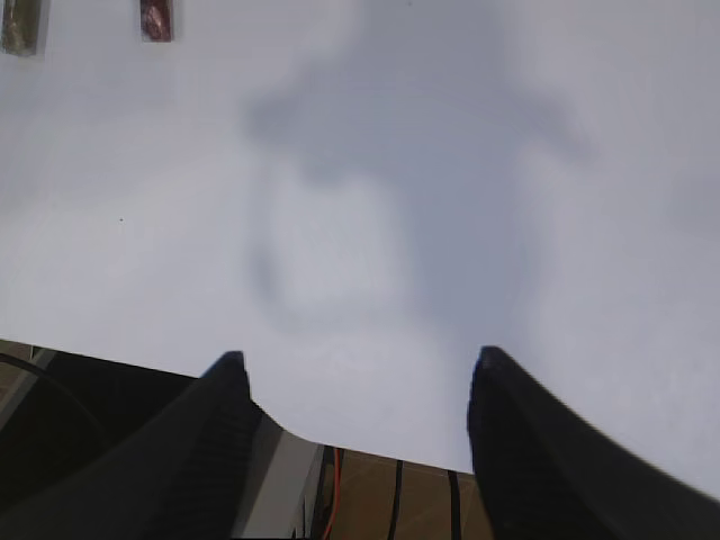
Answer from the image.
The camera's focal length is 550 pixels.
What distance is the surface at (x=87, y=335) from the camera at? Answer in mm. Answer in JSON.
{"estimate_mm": 319}
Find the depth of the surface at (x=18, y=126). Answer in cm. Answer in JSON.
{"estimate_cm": 30.3}
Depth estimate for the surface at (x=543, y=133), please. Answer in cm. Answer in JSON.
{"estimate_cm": 30.1}
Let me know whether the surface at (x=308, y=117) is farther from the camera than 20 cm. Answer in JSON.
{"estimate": true}
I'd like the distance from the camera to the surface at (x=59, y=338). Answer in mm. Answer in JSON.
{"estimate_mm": 319}
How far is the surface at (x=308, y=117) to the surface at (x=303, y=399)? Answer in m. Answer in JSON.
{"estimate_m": 0.161}
